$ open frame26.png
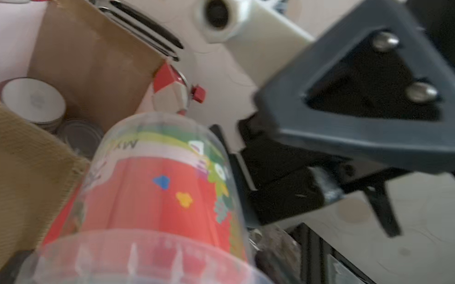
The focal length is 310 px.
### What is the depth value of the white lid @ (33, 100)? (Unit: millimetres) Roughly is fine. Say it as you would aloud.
Three hundred fifty-one millimetres

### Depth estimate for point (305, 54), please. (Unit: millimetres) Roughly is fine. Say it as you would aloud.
One hundred fifteen millimetres

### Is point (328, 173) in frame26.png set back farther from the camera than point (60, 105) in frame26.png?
Nope

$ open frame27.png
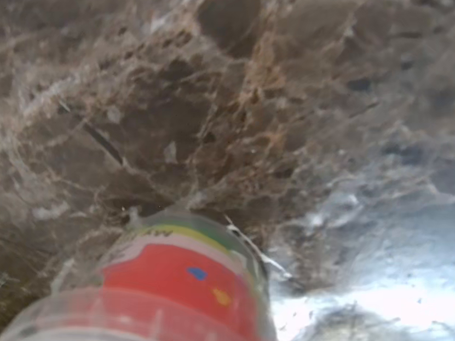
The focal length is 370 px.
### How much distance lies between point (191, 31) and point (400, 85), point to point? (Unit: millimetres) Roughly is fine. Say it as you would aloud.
Fifty-two millimetres

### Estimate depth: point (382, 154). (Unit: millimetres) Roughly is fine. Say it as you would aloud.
One hundred seven millimetres

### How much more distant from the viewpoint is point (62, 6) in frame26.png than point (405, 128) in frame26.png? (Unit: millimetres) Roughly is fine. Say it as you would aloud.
Two hundred seven millimetres

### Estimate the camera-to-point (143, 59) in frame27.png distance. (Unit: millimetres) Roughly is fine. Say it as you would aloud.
One hundred two millimetres

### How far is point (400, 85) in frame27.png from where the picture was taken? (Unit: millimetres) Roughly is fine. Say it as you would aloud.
One hundred two millimetres

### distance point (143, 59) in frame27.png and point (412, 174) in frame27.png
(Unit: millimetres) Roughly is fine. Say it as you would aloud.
Seventy-five millimetres

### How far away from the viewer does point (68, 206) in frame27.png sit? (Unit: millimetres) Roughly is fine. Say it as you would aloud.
One hundred sixteen millimetres

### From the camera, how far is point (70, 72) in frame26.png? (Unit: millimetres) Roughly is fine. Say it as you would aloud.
Three hundred eighty-one millimetres

